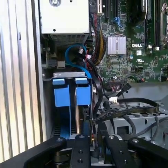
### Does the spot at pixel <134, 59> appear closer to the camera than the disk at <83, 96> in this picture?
No

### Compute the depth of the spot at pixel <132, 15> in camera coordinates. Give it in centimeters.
29.5 cm

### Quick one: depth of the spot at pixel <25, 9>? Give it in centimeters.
32.6 cm

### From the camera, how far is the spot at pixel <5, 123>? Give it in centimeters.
34.0 cm

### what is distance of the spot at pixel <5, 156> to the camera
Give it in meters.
0.347 m

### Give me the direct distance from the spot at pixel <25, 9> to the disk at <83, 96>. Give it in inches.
10.7 in

